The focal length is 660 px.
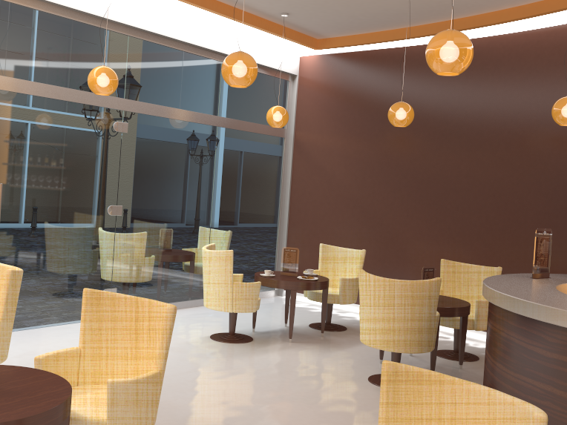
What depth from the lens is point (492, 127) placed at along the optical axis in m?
8.26

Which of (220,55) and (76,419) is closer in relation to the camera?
(76,419)

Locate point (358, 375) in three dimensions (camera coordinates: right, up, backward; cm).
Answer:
(70, -152, -623)

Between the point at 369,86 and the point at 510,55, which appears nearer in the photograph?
the point at 510,55

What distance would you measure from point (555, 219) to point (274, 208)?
4190mm

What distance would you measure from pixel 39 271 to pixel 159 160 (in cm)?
208

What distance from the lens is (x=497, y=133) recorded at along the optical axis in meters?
8.21

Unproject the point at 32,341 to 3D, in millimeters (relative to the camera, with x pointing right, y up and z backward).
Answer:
(-2510, -1289, -6560)

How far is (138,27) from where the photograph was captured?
7.76m

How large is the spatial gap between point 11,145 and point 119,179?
1447 millimetres

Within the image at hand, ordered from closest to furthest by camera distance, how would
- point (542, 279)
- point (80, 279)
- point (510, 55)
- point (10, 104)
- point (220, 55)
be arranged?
point (542, 279)
point (10, 104)
point (80, 279)
point (510, 55)
point (220, 55)

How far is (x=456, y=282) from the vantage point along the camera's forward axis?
7612mm

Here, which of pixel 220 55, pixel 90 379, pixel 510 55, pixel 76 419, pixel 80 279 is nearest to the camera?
pixel 76 419

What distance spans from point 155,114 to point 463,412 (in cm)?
635

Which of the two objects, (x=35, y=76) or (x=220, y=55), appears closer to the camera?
(x=35, y=76)

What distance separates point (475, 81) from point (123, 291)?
515 cm

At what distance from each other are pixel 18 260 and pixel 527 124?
599 cm

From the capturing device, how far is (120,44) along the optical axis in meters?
7.68

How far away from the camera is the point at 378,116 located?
31.0 feet

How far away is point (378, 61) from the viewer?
372 inches

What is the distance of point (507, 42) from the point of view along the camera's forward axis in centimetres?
812

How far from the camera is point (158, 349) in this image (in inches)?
140

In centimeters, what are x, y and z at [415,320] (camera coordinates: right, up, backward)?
(113, -93, -573)
